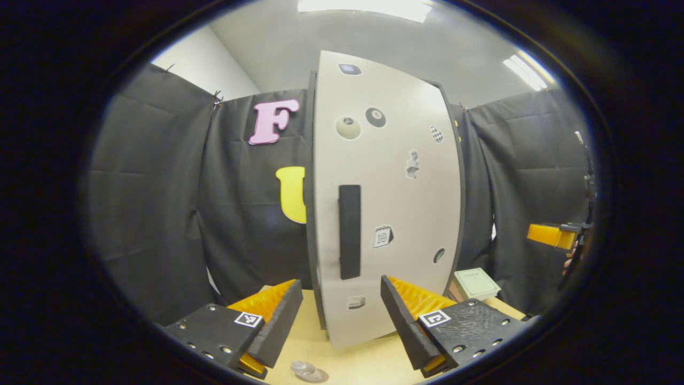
Looking at this photo, what's the depth of point (314, 248)?
(A) 370mm (B) 195mm
A

How far away does the door handle at (349, 231) sit from the point where this was shot?
(A) 707mm (B) 355mm
B

camera to point (281, 84) distance pls
(A) 1089mm (B) 1937mm
B

What's the length of the vector from point (475, 240) to the cabinet door at (384, 197)?
(A) 3208mm (B) 508mm (C) 1735mm (D) 938mm
D

Find the depth of the cabinet door at (384, 197).
(A) 376mm (B) 209mm
A

